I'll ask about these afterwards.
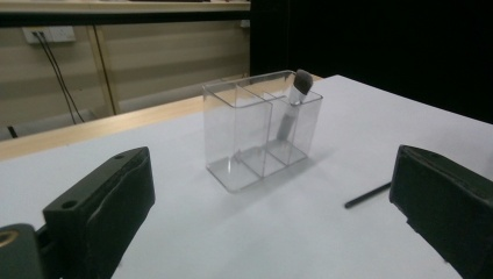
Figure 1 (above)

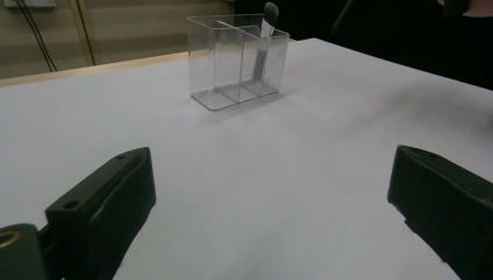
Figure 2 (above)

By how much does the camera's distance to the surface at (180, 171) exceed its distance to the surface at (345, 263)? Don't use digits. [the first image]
Eight centimetres.
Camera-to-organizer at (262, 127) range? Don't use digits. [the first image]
Twenty-five centimetres.
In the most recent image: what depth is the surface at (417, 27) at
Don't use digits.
Eighty-seven centimetres.
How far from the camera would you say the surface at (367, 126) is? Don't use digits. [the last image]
Thirty-three centimetres.
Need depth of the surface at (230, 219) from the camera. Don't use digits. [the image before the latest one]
Twenty-four centimetres.
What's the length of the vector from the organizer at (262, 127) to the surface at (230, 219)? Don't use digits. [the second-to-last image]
Nine centimetres.
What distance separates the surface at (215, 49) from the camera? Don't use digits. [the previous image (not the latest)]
One hundred sixty-six centimetres.
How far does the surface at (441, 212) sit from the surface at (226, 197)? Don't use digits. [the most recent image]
Sixteen centimetres.
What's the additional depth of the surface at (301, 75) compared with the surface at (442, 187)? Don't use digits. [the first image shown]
Seventeen centimetres.
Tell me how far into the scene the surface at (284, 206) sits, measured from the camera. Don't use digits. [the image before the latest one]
Twenty-six centimetres.
